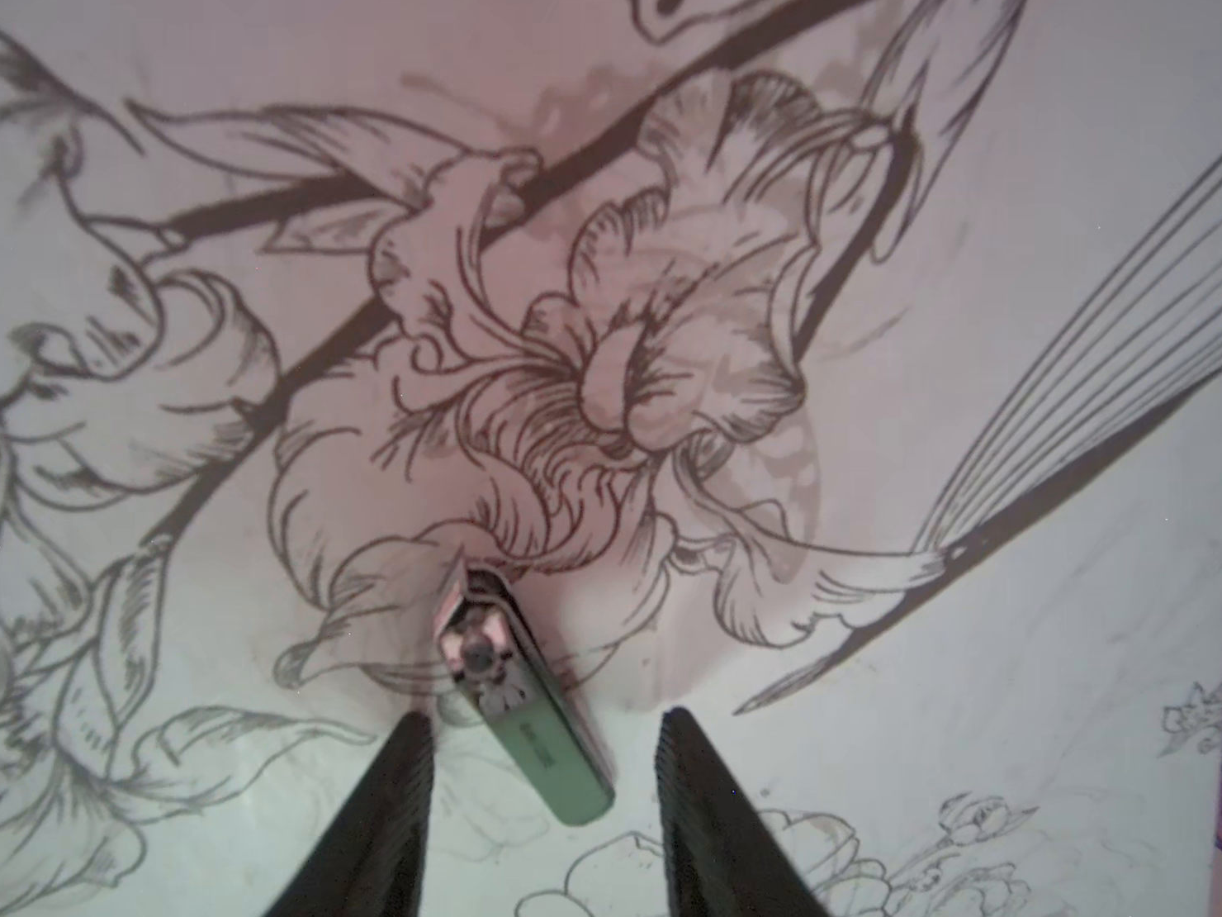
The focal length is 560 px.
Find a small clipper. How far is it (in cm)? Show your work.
Pixel: (506, 681)
Endpoints: (480, 714), (553, 675)
Span in pixels = √((553 - 480)² + (714 - 675)²) = 83 px
Real span ≈ 1.3 cm
Distance = focal length · real span / span in pixels = 560 · 1.3 / 83 = 8.8 cm
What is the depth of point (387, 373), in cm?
7.9
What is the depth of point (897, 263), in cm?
8.4
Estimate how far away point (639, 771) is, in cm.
10.6
